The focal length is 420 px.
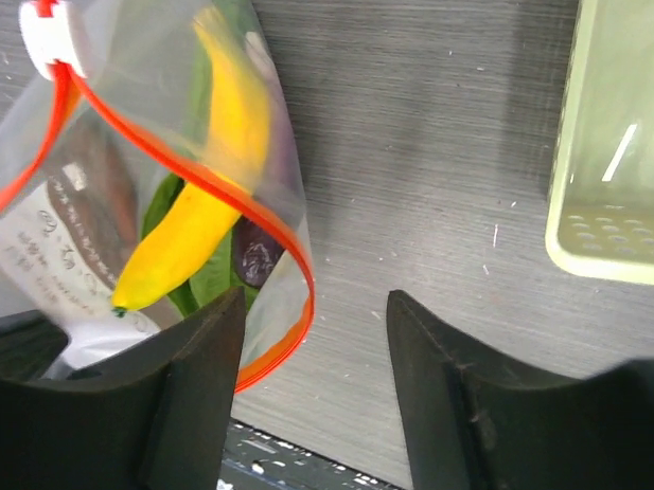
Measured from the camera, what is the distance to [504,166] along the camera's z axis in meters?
0.28

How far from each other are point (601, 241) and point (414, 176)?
0.12 metres

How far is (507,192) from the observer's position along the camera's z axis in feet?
0.93

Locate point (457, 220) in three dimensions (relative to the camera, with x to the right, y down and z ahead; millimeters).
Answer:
(94, -17, 301)

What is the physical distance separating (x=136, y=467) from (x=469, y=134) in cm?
27.2

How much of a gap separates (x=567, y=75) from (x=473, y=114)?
0.06 metres

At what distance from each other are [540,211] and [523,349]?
108 millimetres

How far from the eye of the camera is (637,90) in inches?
9.43

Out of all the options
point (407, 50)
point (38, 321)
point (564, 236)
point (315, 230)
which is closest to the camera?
point (38, 321)

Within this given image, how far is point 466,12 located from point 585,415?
275 millimetres

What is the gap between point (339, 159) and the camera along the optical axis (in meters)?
0.32

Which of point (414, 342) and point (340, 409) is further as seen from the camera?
point (340, 409)

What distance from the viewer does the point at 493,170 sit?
0.28 metres

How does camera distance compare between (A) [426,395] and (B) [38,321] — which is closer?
(A) [426,395]

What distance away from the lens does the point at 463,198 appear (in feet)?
0.96

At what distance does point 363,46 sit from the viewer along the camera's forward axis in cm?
28.5

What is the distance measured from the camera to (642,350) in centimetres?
28.5

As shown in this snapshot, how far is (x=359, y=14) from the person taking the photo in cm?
28.0

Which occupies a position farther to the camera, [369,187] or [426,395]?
[369,187]

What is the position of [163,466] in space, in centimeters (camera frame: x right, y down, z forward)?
(-2.9, 4.0, 7.3)

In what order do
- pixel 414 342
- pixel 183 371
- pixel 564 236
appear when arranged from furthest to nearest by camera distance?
pixel 564 236 > pixel 414 342 > pixel 183 371

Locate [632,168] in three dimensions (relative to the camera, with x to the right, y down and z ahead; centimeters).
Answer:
(18.5, -4.6, 25.2)

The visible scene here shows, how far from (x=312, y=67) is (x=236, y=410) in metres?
0.35
